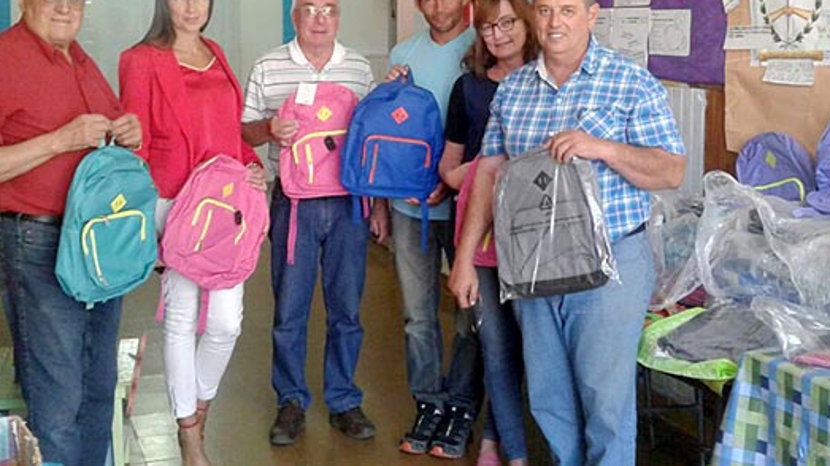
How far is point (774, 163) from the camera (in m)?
3.008
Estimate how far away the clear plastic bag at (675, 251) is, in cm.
296.7
